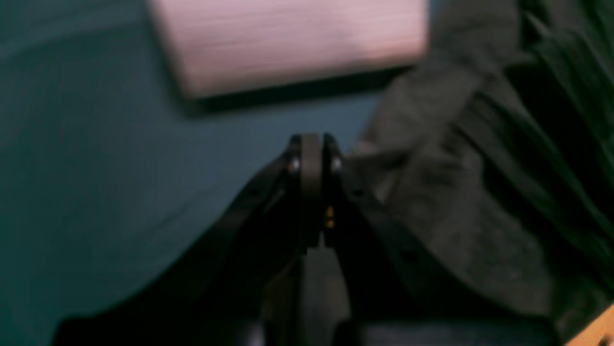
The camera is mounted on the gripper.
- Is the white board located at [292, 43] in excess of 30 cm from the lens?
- No
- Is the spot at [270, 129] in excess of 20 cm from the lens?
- No
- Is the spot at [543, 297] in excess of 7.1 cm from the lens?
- Yes
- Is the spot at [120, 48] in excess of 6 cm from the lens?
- Yes
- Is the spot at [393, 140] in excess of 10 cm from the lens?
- Yes
